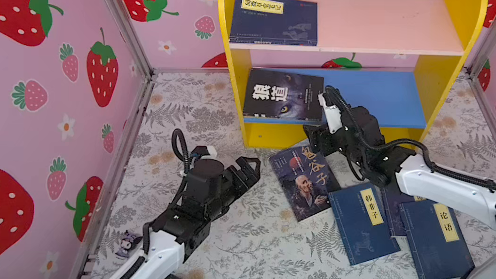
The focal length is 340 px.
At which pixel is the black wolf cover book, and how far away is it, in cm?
(269, 94), 94.1 cm
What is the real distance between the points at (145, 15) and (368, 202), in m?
0.881
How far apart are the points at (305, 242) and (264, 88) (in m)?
0.416
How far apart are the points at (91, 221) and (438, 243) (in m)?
0.911
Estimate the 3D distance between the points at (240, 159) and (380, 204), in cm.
40.6
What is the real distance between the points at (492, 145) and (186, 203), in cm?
90.4
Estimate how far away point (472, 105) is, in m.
1.150
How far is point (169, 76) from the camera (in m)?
1.226
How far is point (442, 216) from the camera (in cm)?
86.1
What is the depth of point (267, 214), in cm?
90.6
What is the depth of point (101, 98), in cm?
99.1
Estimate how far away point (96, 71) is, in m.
0.967
